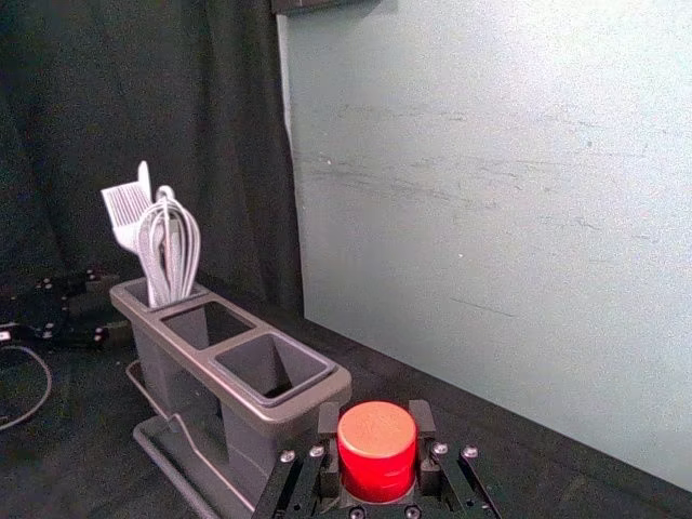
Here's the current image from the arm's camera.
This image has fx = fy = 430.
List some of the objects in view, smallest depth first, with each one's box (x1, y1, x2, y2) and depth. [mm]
- gray utensil holder: [110, 279, 351, 502], 266 mm
- white whisk: [135, 186, 200, 307], 330 mm

